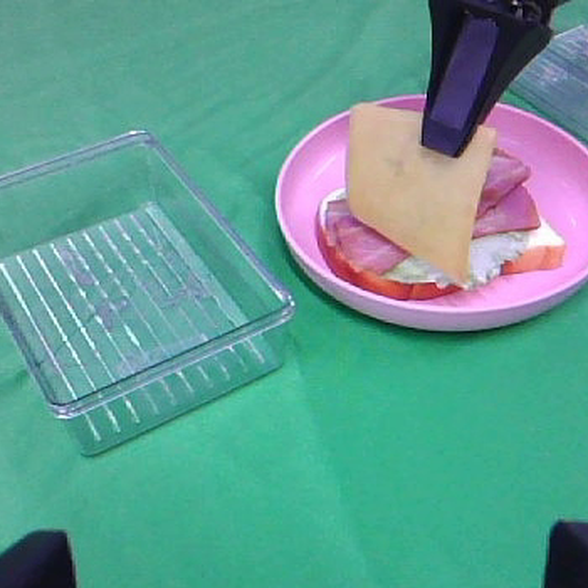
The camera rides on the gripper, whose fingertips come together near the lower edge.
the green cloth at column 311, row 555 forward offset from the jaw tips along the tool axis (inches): 9.2
